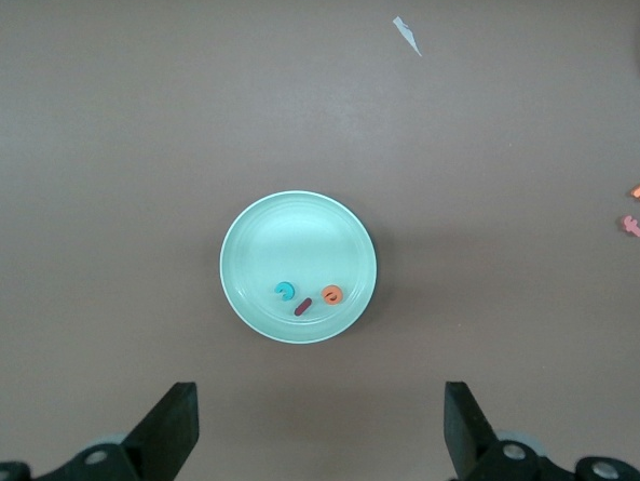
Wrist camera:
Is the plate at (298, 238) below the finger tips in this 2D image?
no
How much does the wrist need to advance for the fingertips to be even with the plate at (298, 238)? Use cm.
38.1 centimeters
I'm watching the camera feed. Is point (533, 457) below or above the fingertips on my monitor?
below
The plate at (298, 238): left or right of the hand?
left
